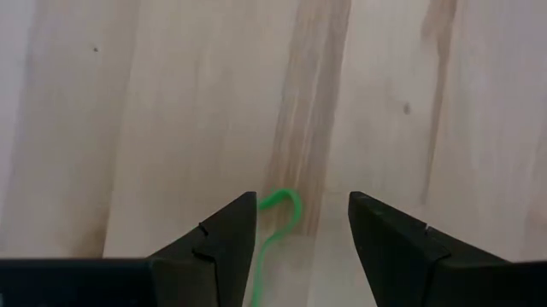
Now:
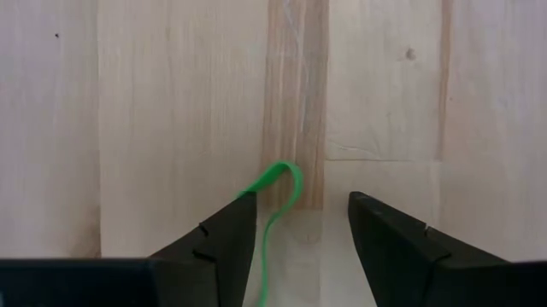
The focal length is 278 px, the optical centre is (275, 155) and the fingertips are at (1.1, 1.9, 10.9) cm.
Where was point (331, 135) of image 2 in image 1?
[331, 171]
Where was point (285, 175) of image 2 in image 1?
[285, 201]
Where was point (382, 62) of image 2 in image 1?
[383, 112]
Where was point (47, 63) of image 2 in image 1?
[82, 72]
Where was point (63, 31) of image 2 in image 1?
[102, 46]
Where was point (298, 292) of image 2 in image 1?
out of view
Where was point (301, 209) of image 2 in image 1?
[297, 234]
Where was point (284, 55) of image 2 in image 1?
[298, 95]
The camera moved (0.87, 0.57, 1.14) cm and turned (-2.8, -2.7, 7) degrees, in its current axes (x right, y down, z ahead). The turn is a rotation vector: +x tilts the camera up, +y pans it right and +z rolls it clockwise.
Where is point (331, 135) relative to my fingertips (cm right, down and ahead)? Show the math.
Match in image 1: (331, 171)
Lens distortion: small
Corrected for the turn = (331, 171) rotated by (2.8, 2.7, -7) degrees = (345, 150)
Disparity in y = 150 - 135 = 15 px
Pixels from centre = 150 - 155 = -5 px
Depth = (focal length * move down - pixels from centre * move ahead) / disparity = (278 * 0.57 - (-5) * 1.14) / 15 = (158.46 - (-5.7)) / 15 = 164.16 / 15 = 10.9 cm
Right of the camera = (x - centre x) * depth / focal length = (331 - 275) * 10.9 / 278 = 2.2 cm
Down from the camera = (y - centre y) * depth / focal length = (135 - 155) * 10.9 / 278 = -0.8 cm
From the fingertips = (right, down, depth) - fingertips = (2.2, -0.8, 10.9) - (1.1, 1.9, 10.9) = (1.1, -2.7, 0.0) cm
If I closed now, would that point be between the fingertips? no
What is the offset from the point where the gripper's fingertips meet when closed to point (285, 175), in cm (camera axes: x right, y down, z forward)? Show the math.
Match in image 1: (285, 201)
Lens distortion: small
Corrected for the turn = (285, 201) rotated by (2.8, 2.7, -7) degrees = (303, 185)
Disparity in x = 303 - 285 = 18 px
Pixels from centre = 303 - 275 = 28 px
Depth = (focal length * move right - pixels from centre * move ahead) / disparity = (278 * 0.87 - 28 * 1.14) / 18 = (241.86 - 31.92) / 18 = 209.94 / 18 = 11.7 cm
Right of the camera = (x - centre x) * depth / focal length = (285 - 275) * 11.7 / 278 = 0.4 cm
Down from the camera = (y - centre y) * depth / focal length = (175 - 155) * 11.7 / 278 = 0.8 cm
From the fingertips = (right, down, depth) - fingertips = (0.4, 0.8, 11.7) - (1.1, 1.9, 10.9) = (-0.7, -1.1, 0.8) cm
If I closed now, would that point be between the fingertips? maybe
